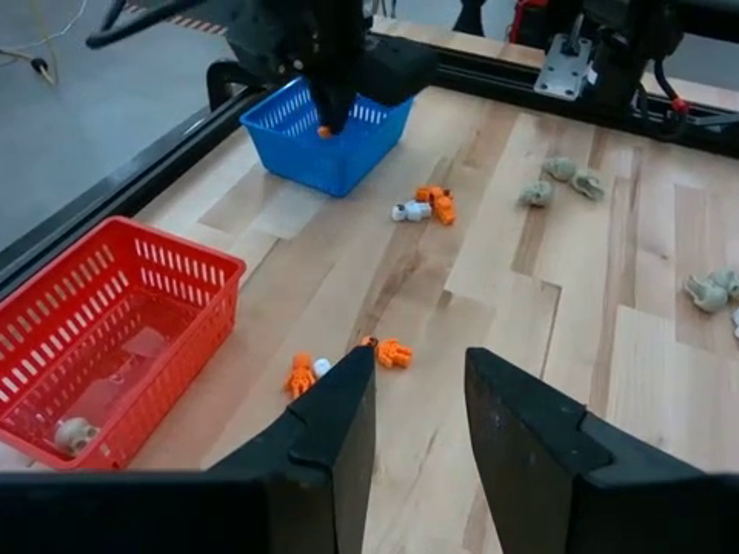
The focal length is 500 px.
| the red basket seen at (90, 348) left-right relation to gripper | left |
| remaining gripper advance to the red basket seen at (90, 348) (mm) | 205 |
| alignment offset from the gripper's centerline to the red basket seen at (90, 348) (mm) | left: 207, then down: 103 |
